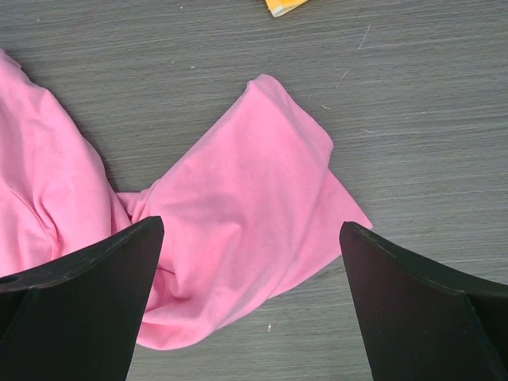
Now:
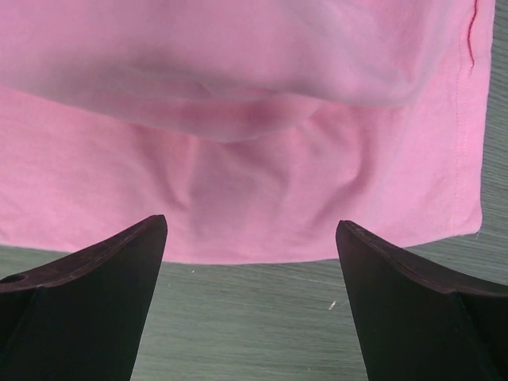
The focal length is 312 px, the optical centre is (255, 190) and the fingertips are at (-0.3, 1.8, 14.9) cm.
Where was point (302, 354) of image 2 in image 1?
[265, 375]
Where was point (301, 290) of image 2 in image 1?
[240, 320]
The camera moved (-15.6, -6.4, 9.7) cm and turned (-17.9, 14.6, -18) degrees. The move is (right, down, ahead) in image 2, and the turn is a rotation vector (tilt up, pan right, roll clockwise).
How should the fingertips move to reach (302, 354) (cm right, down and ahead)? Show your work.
Same point in image 1: (265, 375)
Lens distortion: small
Corrected for the turn = (265, 375) rotated by (17.9, -14.6, 18) degrees = (149, 249)
Shift in x = 149 - 302 = -153 px
Pixels from centre = 149 - 255 = -106 px
Depth = (focal length × move right - pixels from centre × move ahead) / shift = (312 × (-15.6) - (-106) × 9.7) / (-153) = (-4867.2 - (-1028.2)) / (-153) = -3839 / (-153) = 25.1 cm
Right of the camera ≈ 3.8 cm
Down from the camera ≈ 13.4 cm
From the fingertips = (right, down, depth) - fingertips = (3.8, 13.4, 25.1) - (-0.3, 1.8, 14.9) = (4.1, 11.6, 10.2) cm
Between the fingers? no
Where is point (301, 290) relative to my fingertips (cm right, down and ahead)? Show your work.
Same point in image 1: (240, 320)
Lens distortion: small
Corrected for the turn = (240, 320) rotated by (17.9, -14.6, 18) degrees = (138, 198)
Shift in x = 138 - 301 = -163 px
Pixels from centre = 138 - 255 = -117 px
Depth = (focal length × move right - pixels from centre × move ahead) / shift = (312 × (-15.6) - (-117) × 9.7) / (-163) = (-4867.2 - (-1134.9)) / (-163) = -3732.3 / (-163) = 22.9 cm
Right of the camera = (x - centre x) × depth / focal length = (301 - 255) × 22.9 / 312 = 3.4 cm
Down from the camera = (y - centre y) × depth / focal length = (290 - 190) × 22.9 / 312 = 7.3 cm
From the fingertips = (right, down, depth) - fingertips = (3.4, 7.3, 22.9) - (-0.3, 1.8, 14.9) = (3.7, 5.5, 8.0) cm
Between the fingers? no
